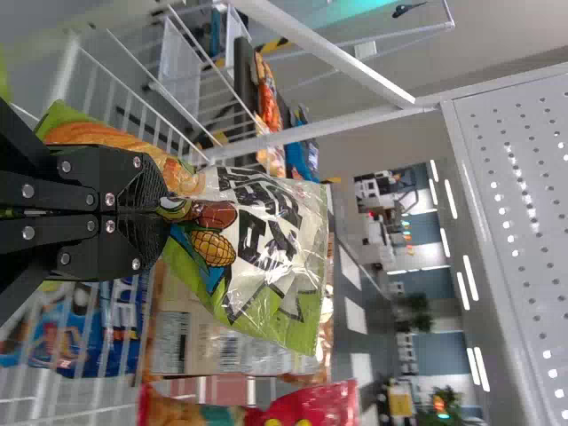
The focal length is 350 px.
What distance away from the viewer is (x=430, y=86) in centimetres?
167.9

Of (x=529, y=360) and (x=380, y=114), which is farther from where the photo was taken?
(x=380, y=114)

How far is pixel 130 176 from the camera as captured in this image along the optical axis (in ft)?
0.464

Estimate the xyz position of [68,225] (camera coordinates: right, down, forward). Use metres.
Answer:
(-0.071, 0.005, 0.113)

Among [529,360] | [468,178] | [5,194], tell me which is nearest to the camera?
[5,194]

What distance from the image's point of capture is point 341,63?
1.276ft

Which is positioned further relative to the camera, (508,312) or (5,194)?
(508,312)

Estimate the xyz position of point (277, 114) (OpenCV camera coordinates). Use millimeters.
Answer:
(-41, -371, 1338)

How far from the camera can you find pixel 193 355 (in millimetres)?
341

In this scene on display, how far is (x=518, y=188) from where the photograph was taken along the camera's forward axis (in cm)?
37.4

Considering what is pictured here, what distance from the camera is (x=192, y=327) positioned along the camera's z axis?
34.7 centimetres

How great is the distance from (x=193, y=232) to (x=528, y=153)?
38.9cm

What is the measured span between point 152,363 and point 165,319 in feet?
0.141

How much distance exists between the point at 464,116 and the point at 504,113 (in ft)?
0.140

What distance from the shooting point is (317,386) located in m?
0.359

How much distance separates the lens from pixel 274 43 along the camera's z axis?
2.214 m

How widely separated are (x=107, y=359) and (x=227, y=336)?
0.501ft

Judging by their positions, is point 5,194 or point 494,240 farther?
point 494,240

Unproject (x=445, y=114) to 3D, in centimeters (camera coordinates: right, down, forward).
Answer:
(19.9, -12.3, 43.9)

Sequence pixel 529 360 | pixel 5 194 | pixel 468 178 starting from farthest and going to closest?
pixel 468 178 → pixel 529 360 → pixel 5 194

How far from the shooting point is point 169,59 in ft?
6.616

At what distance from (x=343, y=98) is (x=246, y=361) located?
169.0 centimetres
